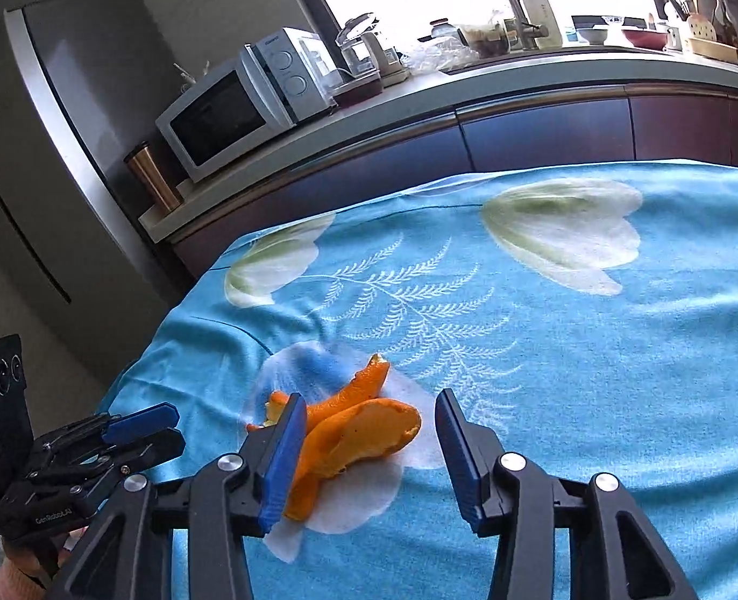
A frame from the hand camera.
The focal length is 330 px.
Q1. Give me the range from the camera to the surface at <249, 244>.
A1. 43.3 cm

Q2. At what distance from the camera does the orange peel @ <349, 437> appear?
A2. 13.7 cm

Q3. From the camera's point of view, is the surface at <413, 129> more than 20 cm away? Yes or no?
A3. yes

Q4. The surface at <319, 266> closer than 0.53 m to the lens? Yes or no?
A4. yes

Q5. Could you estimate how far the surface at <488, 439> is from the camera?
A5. 8.6 cm

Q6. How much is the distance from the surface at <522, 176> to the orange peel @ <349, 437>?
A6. 25.5 cm

